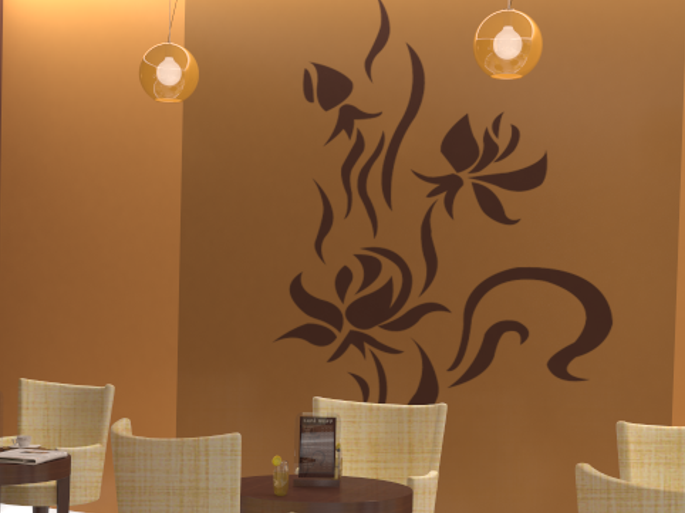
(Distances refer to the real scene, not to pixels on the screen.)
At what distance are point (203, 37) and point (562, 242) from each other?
105 inches

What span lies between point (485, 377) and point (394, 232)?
0.98m

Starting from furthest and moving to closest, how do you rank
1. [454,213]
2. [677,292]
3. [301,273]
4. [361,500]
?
[301,273], [454,213], [677,292], [361,500]

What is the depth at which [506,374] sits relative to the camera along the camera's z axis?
22.3ft

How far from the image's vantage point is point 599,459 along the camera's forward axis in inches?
257

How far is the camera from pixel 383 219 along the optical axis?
23.7ft

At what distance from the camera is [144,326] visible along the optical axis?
8006 millimetres

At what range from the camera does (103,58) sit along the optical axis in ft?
27.1

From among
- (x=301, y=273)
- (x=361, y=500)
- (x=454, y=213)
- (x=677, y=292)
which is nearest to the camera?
(x=361, y=500)

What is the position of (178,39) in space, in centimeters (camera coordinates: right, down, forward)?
(-102, -135, 798)

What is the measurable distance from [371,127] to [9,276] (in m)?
2.89

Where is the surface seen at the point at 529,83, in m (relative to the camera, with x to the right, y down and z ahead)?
(1.00, -0.92, 6.84)

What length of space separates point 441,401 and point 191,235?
6.45 ft

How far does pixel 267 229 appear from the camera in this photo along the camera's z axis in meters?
7.59

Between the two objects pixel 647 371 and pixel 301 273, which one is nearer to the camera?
pixel 647 371

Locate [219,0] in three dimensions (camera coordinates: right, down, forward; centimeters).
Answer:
(-75, -155, 784)

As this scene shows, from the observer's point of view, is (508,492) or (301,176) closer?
(508,492)

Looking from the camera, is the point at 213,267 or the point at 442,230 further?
the point at 213,267

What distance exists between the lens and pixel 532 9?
6853 millimetres

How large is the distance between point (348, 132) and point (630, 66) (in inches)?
65.4

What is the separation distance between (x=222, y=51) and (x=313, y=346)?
1.90 metres

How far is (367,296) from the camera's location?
725cm

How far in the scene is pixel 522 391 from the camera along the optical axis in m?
6.76
